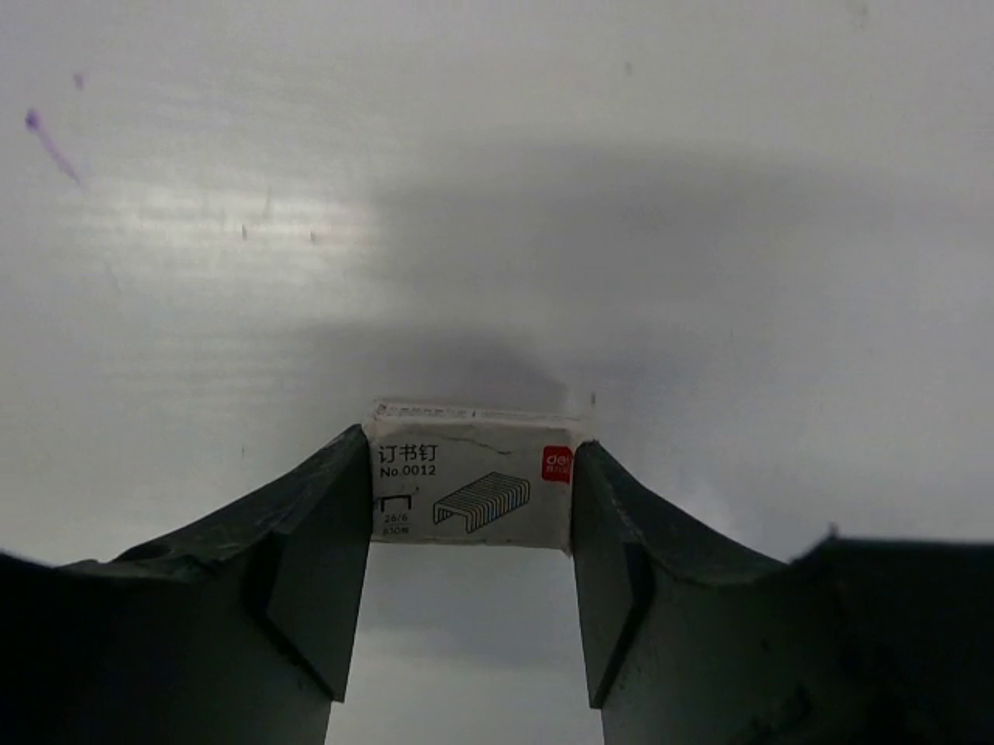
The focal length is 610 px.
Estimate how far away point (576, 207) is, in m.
0.147
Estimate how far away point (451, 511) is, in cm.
13.6
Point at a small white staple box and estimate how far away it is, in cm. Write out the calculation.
Position in the image: (463, 474)
Edges: (469, 541), (477, 408)
Size in the image = √((477 − 469)² + (541 − 408)²) = 133 px
True size ≈ 3.0 cm
Depth = focal length × true size / size in the image = 610 × 3.0 / 133 = 13.8 cm
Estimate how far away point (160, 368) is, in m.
0.145
